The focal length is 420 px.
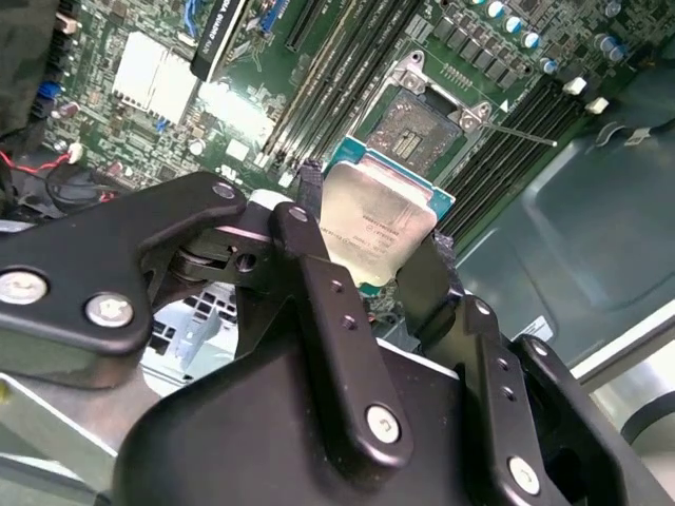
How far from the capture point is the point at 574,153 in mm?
278

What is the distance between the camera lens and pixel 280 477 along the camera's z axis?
0.06 m

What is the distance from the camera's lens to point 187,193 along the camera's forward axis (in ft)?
0.31

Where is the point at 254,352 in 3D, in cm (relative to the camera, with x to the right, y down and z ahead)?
(-1.4, 1.8, 7.3)

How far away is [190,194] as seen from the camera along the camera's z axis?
3.76 inches

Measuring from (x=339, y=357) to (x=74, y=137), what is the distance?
30.5 centimetres

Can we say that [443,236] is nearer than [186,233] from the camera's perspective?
No

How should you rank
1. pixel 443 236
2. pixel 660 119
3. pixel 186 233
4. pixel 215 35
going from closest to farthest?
pixel 186 233 → pixel 443 236 → pixel 215 35 → pixel 660 119

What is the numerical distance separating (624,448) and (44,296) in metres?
0.11

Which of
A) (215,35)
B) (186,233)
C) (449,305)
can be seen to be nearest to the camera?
(186,233)

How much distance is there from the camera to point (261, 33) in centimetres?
24.9

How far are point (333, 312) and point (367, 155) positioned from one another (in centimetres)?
7.5

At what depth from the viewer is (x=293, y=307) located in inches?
3.43

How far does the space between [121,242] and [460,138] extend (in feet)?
0.82

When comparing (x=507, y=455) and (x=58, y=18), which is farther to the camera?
(x=58, y=18)

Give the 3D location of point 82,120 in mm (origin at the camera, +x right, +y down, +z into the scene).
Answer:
(-173, -89, 284)

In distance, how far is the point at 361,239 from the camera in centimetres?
15.0

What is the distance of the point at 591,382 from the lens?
0.621 ft

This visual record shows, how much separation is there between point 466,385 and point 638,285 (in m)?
0.15

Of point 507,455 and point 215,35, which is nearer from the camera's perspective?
point 507,455

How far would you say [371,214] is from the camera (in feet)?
0.47

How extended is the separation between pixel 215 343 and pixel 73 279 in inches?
9.18

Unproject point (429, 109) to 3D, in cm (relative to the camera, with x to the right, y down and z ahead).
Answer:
(6.0, -9.1, 26.7)
